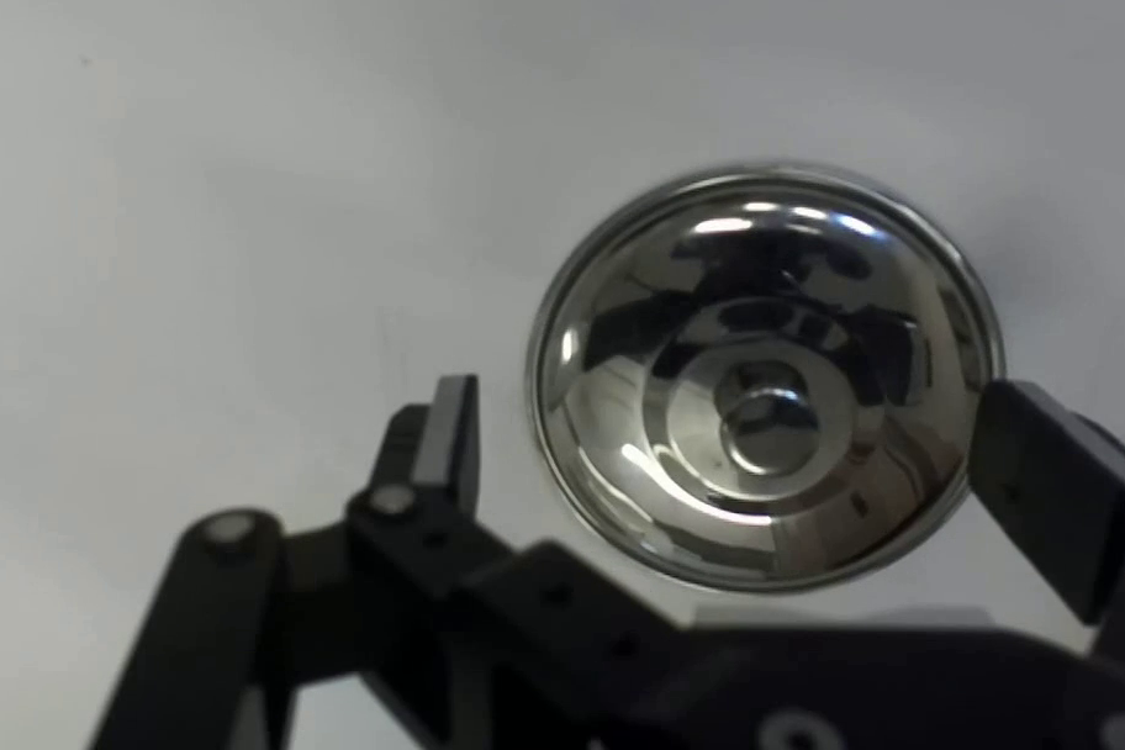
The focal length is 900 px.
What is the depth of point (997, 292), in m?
0.17
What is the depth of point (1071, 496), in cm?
13.3
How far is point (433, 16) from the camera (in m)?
0.17
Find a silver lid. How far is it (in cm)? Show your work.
Position in the image: (767, 338)
Edge pixels: (695, 581), (823, 169)
Size in pixels = √((823 − 695)² + (581 − 169)²) = 431 px
Actual size ≈ 8.8 cm
Depth = focal length × actual size ÷ size in pixels = 900 × 8.8 ÷ 431 = 18.4 cm
